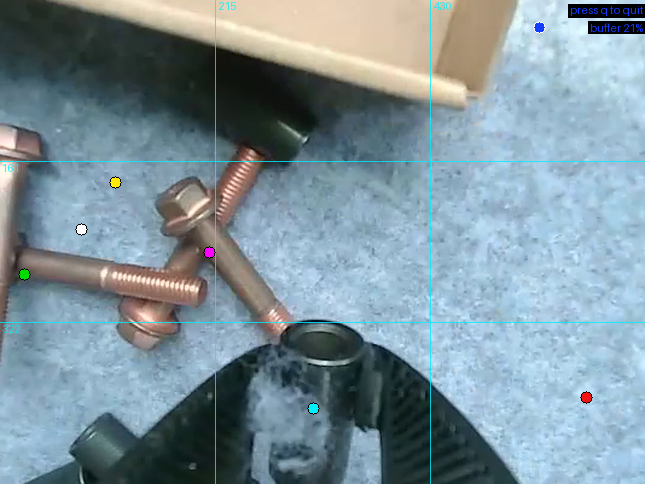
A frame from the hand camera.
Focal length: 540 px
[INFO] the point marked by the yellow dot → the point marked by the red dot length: 17.6 cm
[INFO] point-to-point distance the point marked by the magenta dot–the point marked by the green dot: 5.8 cm
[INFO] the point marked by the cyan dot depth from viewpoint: 11.0 cm
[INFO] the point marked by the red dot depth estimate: 19.0 cm
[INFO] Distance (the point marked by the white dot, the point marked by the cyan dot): 10.9 cm
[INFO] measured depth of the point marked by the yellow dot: 17.4 cm
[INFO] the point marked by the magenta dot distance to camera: 16.2 cm
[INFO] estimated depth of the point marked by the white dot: 17.9 cm
